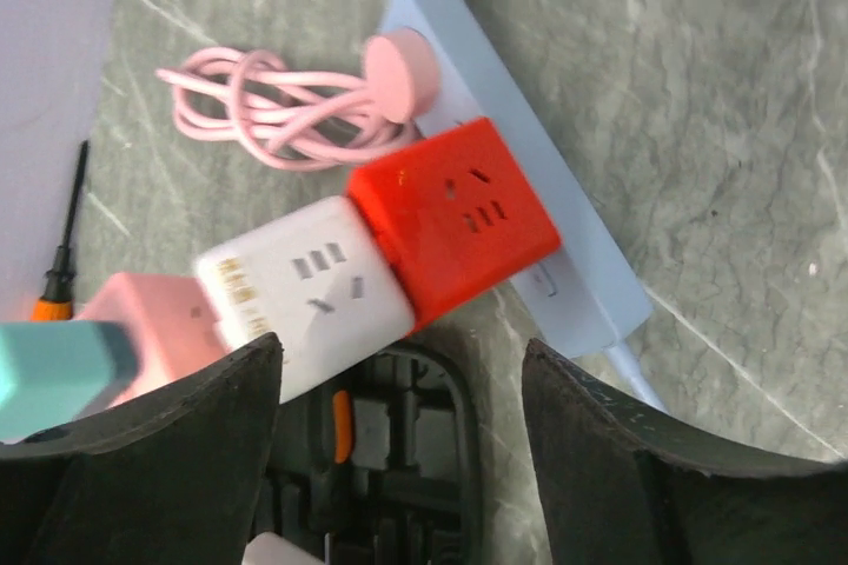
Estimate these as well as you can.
Question: Which direction, right or left, would the white power strip seen at <581, 293> travel in this view if relocated to the gripper's other side? Return JSON.
Answer: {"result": "left"}

Question: To centre the white power strip seen at <581, 293> in view, should the wrist camera pan right or left? Return JSON.
Answer: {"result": "right"}

Question: The teal plug seen at <33, 370> lands on which side, left or right, if the image is flipped top-to-bottom? Return JSON.
Answer: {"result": "left"}

